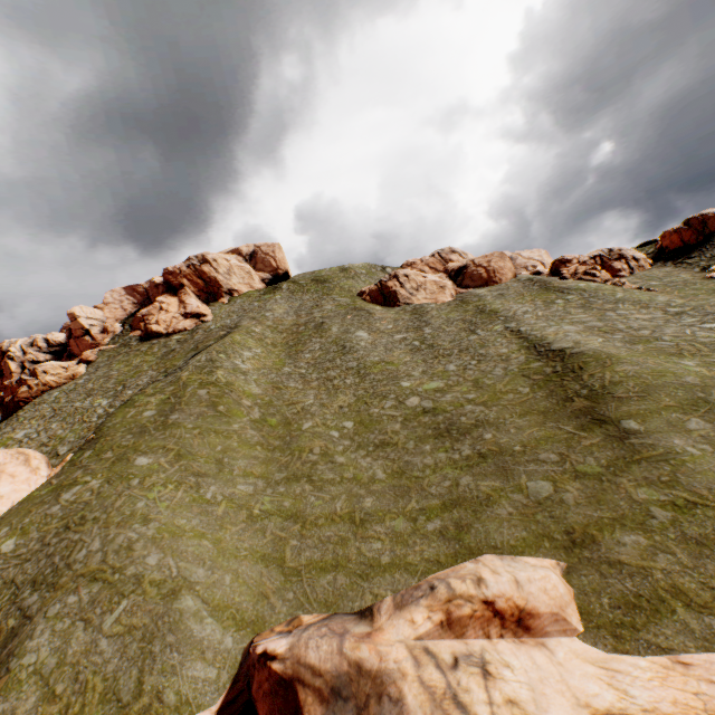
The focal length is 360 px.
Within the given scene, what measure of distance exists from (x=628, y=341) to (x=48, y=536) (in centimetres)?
4004

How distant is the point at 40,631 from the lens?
537 inches

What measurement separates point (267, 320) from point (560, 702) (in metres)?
54.5

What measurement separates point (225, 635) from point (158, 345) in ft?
182

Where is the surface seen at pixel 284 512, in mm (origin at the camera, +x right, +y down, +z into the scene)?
(-4215, 8913, 20594)

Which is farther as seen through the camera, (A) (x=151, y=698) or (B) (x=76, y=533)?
(B) (x=76, y=533)

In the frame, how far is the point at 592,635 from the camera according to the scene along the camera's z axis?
11508 millimetres

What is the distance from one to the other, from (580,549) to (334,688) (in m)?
10.6

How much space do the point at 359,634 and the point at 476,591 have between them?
13.3ft

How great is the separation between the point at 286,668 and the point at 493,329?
34433mm

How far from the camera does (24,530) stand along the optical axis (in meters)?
19.5

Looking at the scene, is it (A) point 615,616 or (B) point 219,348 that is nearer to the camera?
(A) point 615,616

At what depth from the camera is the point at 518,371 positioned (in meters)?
29.1

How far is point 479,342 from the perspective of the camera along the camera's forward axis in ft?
120

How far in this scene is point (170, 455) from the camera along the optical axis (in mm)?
24547

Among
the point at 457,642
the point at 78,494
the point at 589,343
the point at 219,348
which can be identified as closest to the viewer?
the point at 457,642

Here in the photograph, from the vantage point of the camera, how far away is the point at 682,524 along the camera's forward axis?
536 inches

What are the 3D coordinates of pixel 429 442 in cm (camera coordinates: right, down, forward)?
(488, 579, 2422)

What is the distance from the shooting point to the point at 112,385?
50.1 meters

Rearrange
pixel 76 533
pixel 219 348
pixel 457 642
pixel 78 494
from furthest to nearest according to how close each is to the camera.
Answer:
pixel 219 348
pixel 78 494
pixel 76 533
pixel 457 642

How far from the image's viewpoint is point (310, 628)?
11.4m

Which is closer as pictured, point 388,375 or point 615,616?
point 615,616

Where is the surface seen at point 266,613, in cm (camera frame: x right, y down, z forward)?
(-377, 1061, 1480)
